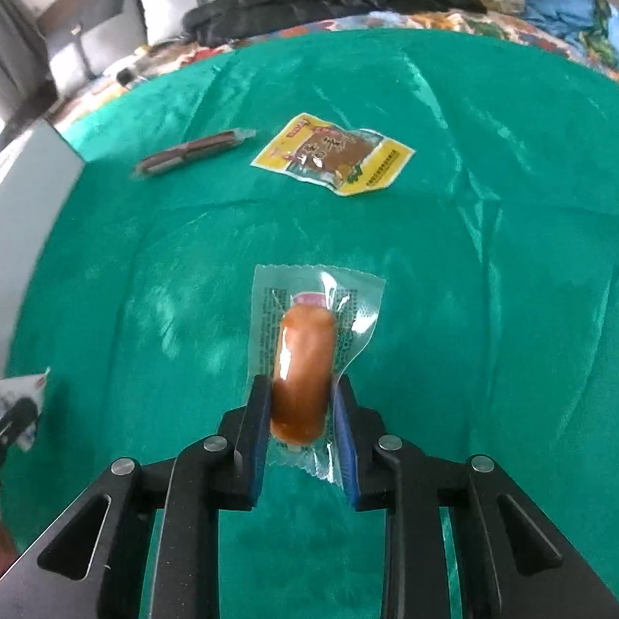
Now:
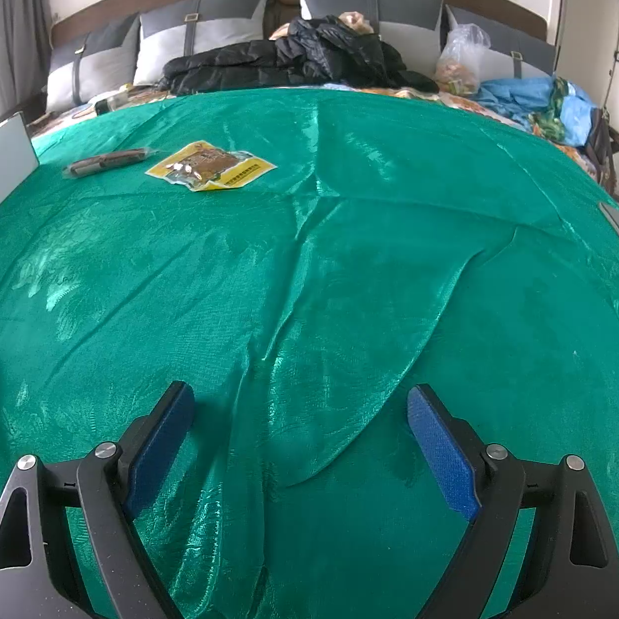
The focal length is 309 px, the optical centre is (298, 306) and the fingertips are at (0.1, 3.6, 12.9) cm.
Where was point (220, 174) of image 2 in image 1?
[359, 166]
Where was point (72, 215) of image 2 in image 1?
[174, 234]
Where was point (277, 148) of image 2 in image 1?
[400, 122]
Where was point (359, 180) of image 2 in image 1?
[505, 172]
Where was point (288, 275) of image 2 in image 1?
[486, 315]
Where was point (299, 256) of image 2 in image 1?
[489, 289]
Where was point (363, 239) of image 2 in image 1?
[536, 261]
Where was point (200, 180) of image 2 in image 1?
[341, 178]
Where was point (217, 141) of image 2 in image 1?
[323, 113]
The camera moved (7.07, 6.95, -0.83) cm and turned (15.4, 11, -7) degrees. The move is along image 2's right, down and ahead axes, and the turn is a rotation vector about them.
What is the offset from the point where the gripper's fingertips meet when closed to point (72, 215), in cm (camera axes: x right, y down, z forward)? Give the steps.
Same point in image 1: (174, 234)
Lens distortion: too large to triangulate
Estimated depth ≈ 20.7 cm
Right of the camera ≈ -19.6 cm
Down from the camera ≈ -7.9 cm
From the fingertips = (right, down, depth) - fingertips = (-19.6, -7.9, 20.7) - (0.1, 3.6, 12.9) = (-19.7, -11.5, 7.8) cm
Would closing now pinch that exact spot? no
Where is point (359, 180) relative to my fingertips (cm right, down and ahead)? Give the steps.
Same point in image 1: (505, 172)
Lens distortion: too large to triangulate
Estimated depth ≈ 21.7 cm
Right of the camera ≈ 4.6 cm
Down from the camera ≈ -9.5 cm
From the fingertips = (right, down, depth) - fingertips = (4.6, -9.5, 21.7) - (0.1, 3.6, 12.9) = (4.5, -13.1, 8.8) cm
Would closing now pinch that exact spot? no
